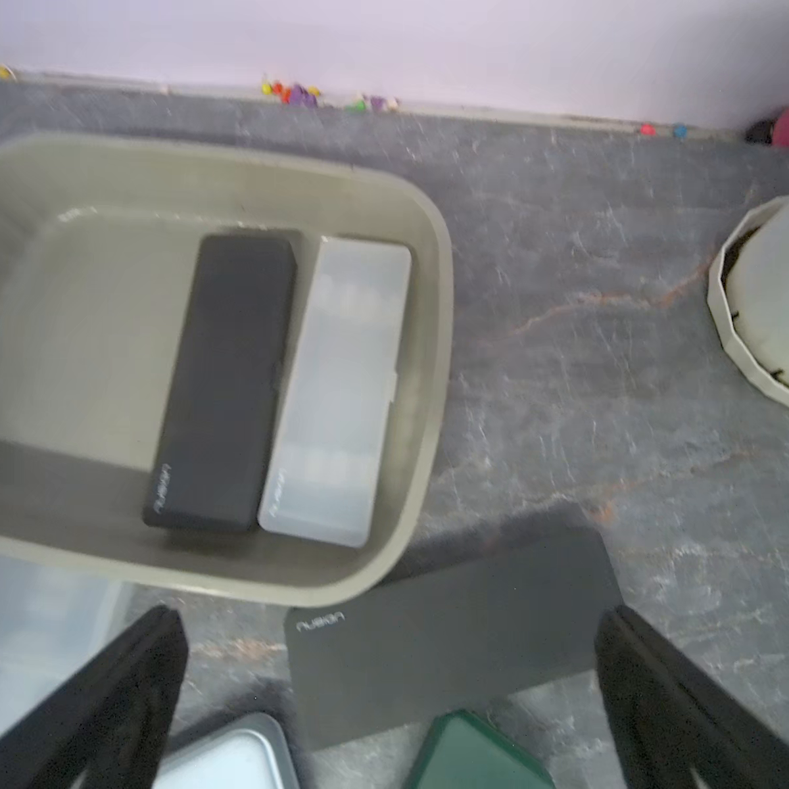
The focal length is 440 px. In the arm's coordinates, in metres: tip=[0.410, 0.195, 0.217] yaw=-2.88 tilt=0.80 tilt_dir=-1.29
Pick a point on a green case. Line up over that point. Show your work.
Green case: pixel (467, 757)
Spot straight below the gripper: (393, 583)
Gap right in the image: about 0.039 m
Gap up in the image: about -0.081 m
Image right, in the arm's axes = (cos(yaw), sin(yaw)) = (cos(-2.88), sin(-2.88)) = (-0.966, -0.259)
Image up, in the arm's axes = (-sin(yaw), cos(yaw)) = (0.259, -0.966)
Move = gap right * image right + gap up * image up = 0.039 * (-0.966, -0.259) + (-0.081) * (0.259, -0.966) = (-0.059, 0.068) m
Target = tip + move = (0.410, 0.195) + (-0.059, 0.068) = (0.351, 0.263) m
Length of the move = sqrt((-0.059)^2 + 0.068^2) = 0.090 m
Lined up already (within 0.02 m)? 0.090 >= 0.02, so no
